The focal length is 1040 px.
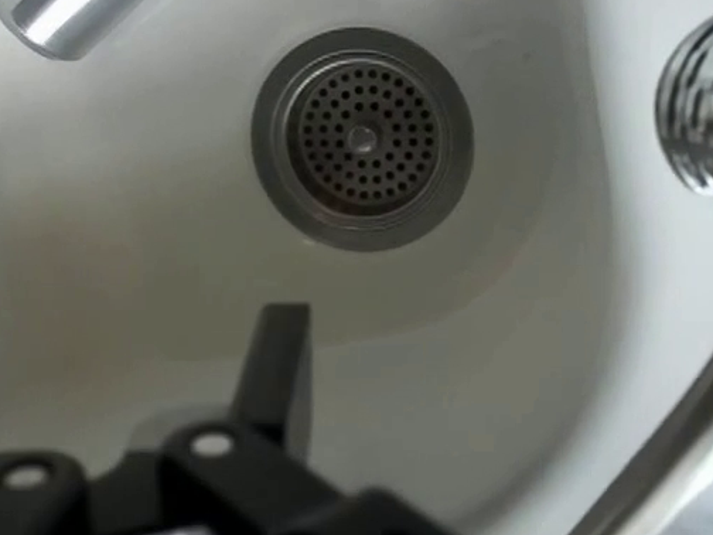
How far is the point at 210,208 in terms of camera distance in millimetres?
554

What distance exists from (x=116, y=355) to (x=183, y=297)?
4.9 centimetres

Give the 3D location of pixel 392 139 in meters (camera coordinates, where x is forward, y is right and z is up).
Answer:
(0.532, 0.019, 0.066)

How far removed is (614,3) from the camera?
1.005 feet

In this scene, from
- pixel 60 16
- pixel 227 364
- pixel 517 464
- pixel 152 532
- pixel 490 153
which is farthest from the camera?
pixel 227 364

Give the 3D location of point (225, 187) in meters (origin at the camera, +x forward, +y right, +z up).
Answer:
(0.551, -0.069, 0.043)

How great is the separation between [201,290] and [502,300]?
0.163 meters

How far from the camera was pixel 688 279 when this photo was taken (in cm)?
32.2

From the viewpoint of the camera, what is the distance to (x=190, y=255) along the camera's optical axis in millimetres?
562

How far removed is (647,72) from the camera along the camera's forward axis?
0.309 metres

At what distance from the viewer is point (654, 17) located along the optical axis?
0.997 feet

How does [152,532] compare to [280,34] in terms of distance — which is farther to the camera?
[280,34]

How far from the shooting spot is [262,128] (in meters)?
0.540

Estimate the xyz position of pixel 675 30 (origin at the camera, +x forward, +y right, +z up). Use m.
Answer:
(0.304, 0.095, 0.071)

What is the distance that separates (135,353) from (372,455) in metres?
0.189

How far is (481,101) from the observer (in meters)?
0.516

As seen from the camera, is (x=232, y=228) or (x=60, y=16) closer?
(x=60, y=16)

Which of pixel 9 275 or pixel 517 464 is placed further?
pixel 9 275

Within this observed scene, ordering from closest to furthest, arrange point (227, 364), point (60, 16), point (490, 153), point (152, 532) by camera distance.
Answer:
point (152, 532) → point (60, 16) → point (490, 153) → point (227, 364)

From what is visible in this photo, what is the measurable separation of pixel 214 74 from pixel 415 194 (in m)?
0.121

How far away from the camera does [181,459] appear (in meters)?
0.113

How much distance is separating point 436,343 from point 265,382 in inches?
16.25

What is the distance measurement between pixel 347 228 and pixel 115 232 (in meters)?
0.125
